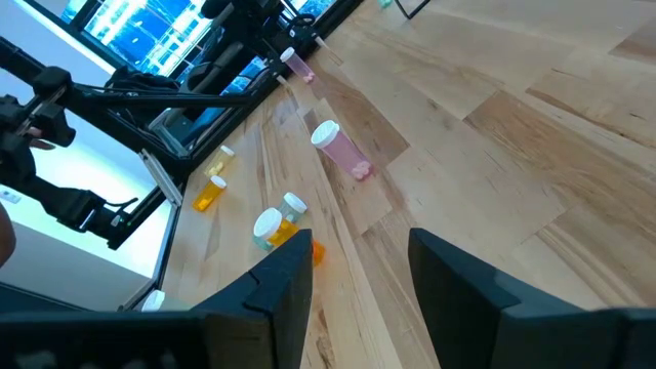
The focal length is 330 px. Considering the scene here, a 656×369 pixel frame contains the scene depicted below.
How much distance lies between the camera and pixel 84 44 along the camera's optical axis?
2.416 metres

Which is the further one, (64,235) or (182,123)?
(64,235)

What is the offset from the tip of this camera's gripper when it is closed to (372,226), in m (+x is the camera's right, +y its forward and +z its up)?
(0.020, 0.165, -0.015)

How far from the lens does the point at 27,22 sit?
216.4cm

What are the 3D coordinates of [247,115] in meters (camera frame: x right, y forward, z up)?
(-0.189, 0.713, 0.151)

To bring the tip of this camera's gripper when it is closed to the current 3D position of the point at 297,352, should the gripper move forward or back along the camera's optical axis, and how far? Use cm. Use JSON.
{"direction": "back", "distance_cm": 2.7}

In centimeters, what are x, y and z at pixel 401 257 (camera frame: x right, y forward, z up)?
(4.7, 23.7, -5.2)

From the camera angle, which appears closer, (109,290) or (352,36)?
(352,36)

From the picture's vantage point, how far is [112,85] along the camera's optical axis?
2.234ft

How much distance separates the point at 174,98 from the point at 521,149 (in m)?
0.643

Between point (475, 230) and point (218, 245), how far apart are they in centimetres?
34.2

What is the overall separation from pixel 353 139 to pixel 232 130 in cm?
43.4

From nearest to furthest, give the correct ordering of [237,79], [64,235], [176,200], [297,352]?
1. [297,352]
2. [176,200]
3. [237,79]
4. [64,235]

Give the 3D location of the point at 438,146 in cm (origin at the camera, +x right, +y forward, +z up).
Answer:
(8.6, 27.7, 3.3)

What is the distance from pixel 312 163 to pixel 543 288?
11.08 inches

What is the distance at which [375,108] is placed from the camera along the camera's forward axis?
1.241 ft

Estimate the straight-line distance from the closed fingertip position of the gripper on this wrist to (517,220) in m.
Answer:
0.132

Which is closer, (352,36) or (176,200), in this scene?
(352,36)

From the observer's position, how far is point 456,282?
0.240 feet

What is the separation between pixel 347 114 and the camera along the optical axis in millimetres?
415

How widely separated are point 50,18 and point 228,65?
228.5cm

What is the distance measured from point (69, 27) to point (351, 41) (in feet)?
9.229

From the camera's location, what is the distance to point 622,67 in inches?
8.19

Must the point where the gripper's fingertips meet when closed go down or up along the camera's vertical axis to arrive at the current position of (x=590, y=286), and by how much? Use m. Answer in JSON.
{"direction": "down", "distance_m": 0.030}

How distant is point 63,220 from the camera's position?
68.4 centimetres

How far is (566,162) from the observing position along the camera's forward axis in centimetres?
19.7

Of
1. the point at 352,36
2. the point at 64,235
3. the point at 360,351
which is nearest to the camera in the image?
the point at 360,351
